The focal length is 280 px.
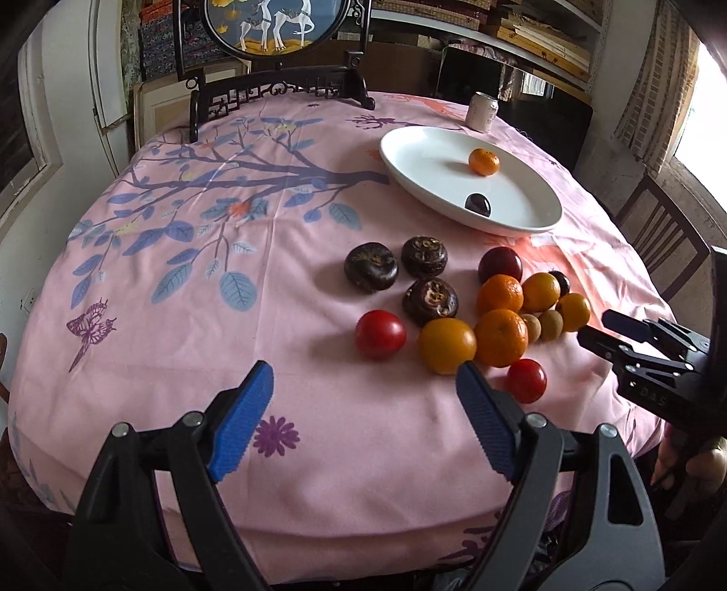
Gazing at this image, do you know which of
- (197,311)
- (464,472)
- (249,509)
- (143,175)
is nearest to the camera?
(249,509)

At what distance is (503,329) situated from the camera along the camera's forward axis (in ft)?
0.54

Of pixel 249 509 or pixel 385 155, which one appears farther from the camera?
pixel 385 155

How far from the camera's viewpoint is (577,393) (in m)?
0.17

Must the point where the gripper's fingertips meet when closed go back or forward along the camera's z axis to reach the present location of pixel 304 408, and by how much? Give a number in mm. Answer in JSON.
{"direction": "forward", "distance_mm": 22}

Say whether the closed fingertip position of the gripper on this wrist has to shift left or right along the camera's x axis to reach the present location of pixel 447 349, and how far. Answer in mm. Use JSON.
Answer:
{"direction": "right", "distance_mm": 51}

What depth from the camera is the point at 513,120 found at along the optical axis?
1970mm

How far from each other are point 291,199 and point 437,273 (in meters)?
0.17

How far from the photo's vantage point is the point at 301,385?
0.16m

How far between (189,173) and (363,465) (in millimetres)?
394

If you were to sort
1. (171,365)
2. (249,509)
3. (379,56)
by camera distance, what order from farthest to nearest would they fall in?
(379,56)
(171,365)
(249,509)

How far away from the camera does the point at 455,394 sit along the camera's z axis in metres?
0.17

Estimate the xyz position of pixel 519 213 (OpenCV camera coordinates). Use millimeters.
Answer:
(198, -95, 308)

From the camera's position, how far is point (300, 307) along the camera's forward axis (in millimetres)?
198

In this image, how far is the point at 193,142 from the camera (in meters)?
0.38

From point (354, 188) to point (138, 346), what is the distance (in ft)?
0.87

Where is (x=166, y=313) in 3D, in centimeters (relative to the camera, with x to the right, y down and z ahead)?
(-15.3, 2.0, 17.8)

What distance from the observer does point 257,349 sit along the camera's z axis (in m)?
0.17

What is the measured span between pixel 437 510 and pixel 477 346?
10.9 centimetres

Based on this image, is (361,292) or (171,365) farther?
(361,292)

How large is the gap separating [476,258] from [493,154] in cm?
19.9

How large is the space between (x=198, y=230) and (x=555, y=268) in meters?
0.38

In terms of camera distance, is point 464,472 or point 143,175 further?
point 143,175

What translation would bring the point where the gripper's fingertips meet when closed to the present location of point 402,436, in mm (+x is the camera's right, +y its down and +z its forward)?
(23, 52, 16)

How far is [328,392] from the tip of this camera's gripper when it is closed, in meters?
0.05

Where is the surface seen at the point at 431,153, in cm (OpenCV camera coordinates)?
(10.0, -19.6, 36.7)

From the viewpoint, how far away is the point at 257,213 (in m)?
0.26
